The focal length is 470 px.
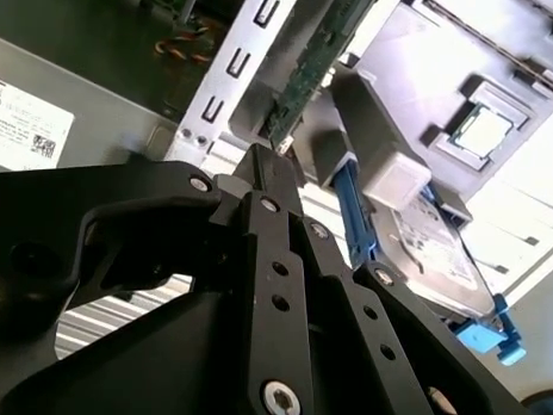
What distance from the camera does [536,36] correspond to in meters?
0.343

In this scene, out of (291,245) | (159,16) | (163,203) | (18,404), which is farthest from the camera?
(159,16)

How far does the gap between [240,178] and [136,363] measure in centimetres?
8.9

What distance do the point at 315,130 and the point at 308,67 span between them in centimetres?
8.0

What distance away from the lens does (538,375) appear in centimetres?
189.2

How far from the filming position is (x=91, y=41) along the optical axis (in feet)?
0.748

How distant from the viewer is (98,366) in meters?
0.062

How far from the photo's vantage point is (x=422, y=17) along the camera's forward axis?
33.1cm

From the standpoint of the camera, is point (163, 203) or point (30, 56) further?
point (30, 56)

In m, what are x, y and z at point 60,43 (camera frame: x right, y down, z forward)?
(-0.100, -0.076, 0.209)

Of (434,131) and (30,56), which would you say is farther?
(434,131)

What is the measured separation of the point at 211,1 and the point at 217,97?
0.038m

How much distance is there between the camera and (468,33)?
0.339 metres

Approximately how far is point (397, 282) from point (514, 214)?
14.55 inches

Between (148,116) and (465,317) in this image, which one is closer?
(148,116)

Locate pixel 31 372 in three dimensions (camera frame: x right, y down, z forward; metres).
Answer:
(-0.034, 0.023, 0.063)

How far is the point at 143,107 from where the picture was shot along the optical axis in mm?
205

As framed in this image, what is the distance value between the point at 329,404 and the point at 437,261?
0.846 feet

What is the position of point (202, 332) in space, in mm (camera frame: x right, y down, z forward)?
(-12, 20, 78)

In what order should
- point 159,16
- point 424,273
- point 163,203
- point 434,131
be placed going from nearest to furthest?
point 163,203 < point 424,273 < point 159,16 < point 434,131

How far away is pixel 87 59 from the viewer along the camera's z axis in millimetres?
212

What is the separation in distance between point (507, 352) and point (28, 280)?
0.302 m

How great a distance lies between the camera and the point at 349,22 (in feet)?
0.891
